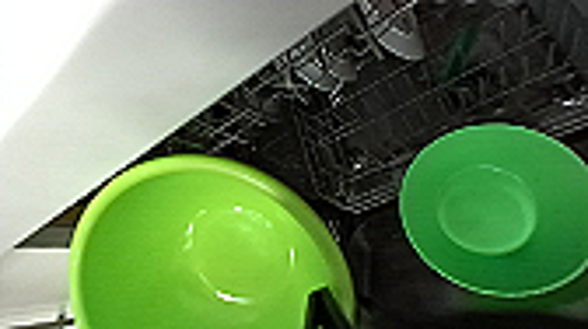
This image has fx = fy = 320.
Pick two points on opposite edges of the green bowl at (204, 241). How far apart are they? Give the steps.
Physical span ≈ 13.0 cm
Endpoints: (75, 241), (330, 241)
Span in pixels = 330 - 75 = 255 px
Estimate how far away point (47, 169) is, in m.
0.168
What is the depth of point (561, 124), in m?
0.454
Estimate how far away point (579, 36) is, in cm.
34.8
